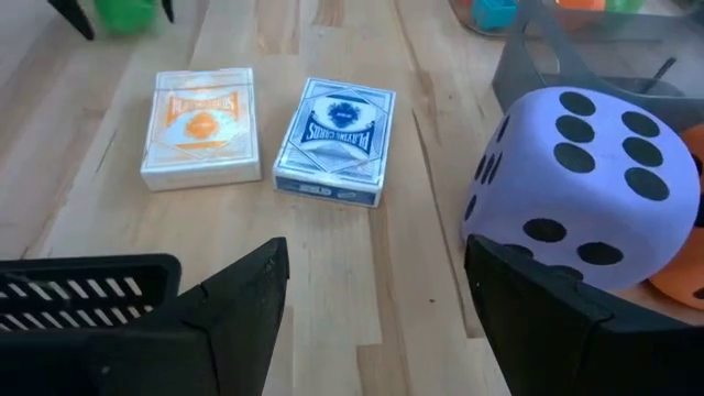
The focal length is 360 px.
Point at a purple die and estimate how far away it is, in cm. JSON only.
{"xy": [582, 188], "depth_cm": 14.3}
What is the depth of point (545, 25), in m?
0.23
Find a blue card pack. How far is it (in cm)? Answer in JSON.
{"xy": [334, 139], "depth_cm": 23.0}
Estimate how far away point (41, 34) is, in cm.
29.4
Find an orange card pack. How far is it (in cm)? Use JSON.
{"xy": [204, 125], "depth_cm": 22.8}
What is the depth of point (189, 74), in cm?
25.3
